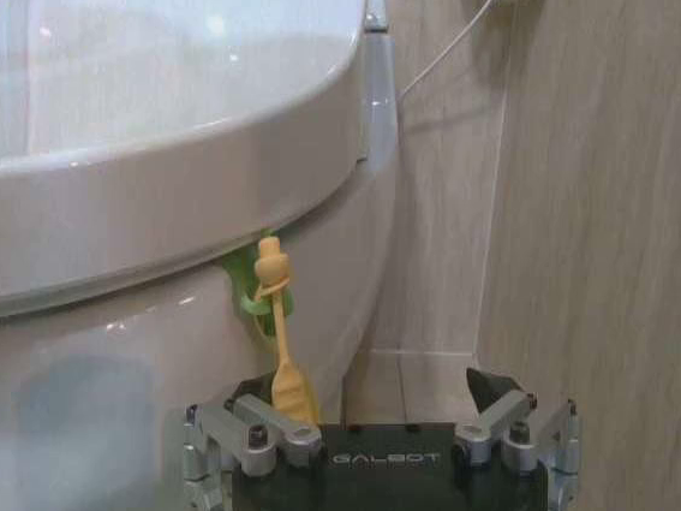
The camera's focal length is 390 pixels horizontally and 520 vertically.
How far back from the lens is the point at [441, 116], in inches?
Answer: 28
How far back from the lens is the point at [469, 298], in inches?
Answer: 31
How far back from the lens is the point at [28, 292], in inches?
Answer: 6
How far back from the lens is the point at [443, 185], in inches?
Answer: 29
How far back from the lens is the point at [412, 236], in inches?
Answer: 30
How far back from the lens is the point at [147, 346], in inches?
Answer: 7
